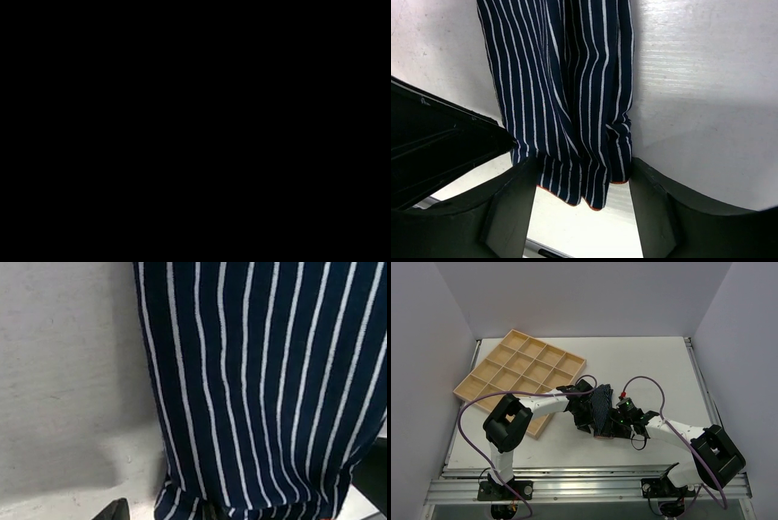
(1) Tell me the gap between the fingertips and the underwear at (275, 328). (Unit: m)
Solution: 0.066m
